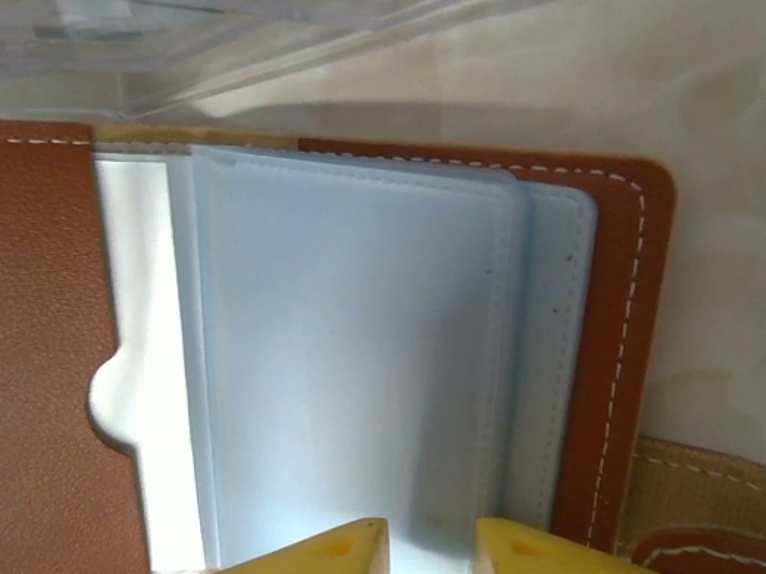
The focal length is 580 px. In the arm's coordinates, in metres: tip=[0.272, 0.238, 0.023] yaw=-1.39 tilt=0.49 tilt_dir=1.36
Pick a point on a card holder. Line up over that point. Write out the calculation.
Card holder: at (628, 323)
Spot straight below the gripper: (444, 531)
Offset right in the picture ≈ 0.026 m
Offset up in the picture ≈ 0.038 m
Picture right, in the arm's axes = (cos(yaw), sin(yaw)) = (cos(-1.39), sin(-1.39)) = (0.180, -0.984)
Picture up, in the arm's axes = (-sin(yaw), cos(yaw)) = (0.984, 0.180)
Move = offset right × picture right + offset up × picture up = 0.026 × (0.180, -0.984) + 0.038 × (0.984, 0.180) = (0.042, -0.019) m
Target = tip + move = (0.272, 0.238) + (0.042, -0.019) = (0.314, 0.219) m
Length of the move = √(0.042² + (-0.019)²) = 0.046 m
Lined up already (within 0.02 m)? 0.046 ≥ 0.02, so no
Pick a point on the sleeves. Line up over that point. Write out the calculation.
Sleeves: at (355, 352)
Spot straight below the gripper: (444, 531)
Offset right in the picture ≈ -0.015 m
Offset up in the picture ≈ 0.030 m
Picture right, in the arm's axes = (cos(yaw), sin(yaw)) = (cos(-1.39), sin(-1.39)) = (0.180, -0.984)
Picture up, in the arm's axes = (-sin(yaw), cos(yaw)) = (0.984, 0.180)
Move = offset right × picture right + offset up × picture up = -0.015 × (0.180, -0.984) + 0.030 × (0.984, 0.180) = (0.027, 0.020) m
Target = tip + move = (0.272, 0.238) + (0.027, 0.020) = (0.299, 0.258) m
Length of the move = √(0.027² + 0.020²) = 0.034 m
Lined up already (within 0.02 m)? 0.034 ≥ 0.02, so no
